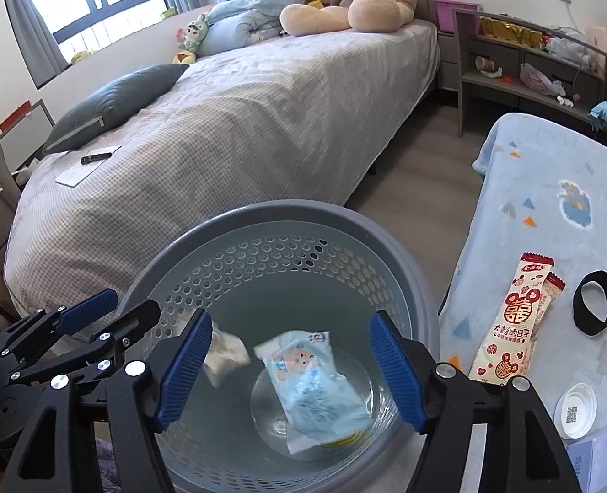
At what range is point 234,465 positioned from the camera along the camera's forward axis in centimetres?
19.4

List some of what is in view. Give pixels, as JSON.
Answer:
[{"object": "pale blue printed blanket", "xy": [566, 210]}]

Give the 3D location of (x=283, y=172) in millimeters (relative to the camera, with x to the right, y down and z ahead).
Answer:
(-42, -155, 575)

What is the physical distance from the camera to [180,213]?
1.369 feet

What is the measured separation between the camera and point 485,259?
0.200 m

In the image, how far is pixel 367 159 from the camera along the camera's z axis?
84.0 cm

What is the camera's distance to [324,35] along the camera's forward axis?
0.865m

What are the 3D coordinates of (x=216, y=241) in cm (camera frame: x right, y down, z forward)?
(-8.9, -0.5, 28.0)

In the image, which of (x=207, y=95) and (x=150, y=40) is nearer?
(x=207, y=95)

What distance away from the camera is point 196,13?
140.1cm

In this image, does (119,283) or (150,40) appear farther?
(150,40)

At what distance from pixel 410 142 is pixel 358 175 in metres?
0.485

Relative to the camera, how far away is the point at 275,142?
20.79 inches

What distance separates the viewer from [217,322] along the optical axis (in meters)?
0.322

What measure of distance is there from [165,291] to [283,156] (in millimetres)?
392

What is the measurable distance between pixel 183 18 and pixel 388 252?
7.179 ft

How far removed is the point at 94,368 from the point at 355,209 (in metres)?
0.875
